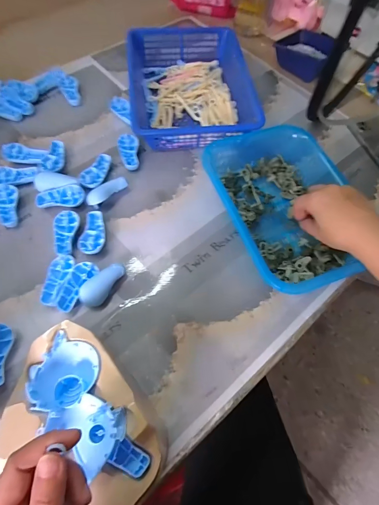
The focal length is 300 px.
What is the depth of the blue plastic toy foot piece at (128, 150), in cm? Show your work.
Edges: (129, 133), (129, 171)
Physical size ≈ 6.3 cm
Size in pixels = 171 - 133 = 38 px
Depth = focal length * physical size / size in pixels = 300 * 6.3 / 38 = 49.7 cm
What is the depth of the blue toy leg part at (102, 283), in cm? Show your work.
Edges: (118, 264), (84, 305)
Physical size ≈ 7.0 cm
Size in pixels = sqrt((118 - 84)^2 + (305 - 264)^2) = 53 px
Depth = focal length * physical size / size in pixels = 300 * 7.0 / 53 = 39.6 cm
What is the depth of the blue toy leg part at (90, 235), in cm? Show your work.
Edges: (100, 211), (85, 254)
Physical size ≈ 6.6 cm
Size in pixels = sqrt((100 - 85)^2 + (254 - 211)^2) = 46 px
Depth = focal length * physical size / size in pixels = 300 * 6.6 / 46 = 43.0 cm
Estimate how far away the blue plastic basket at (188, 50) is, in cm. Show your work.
Edges: (128, 93), (257, 93)
Physical size ≈ 23.6 cm
Size in pixels = 257 - 128 = 129 px
Depth = focal length * physical size / size in pixels = 300 * 23.6 / 129 = 54.9 cm
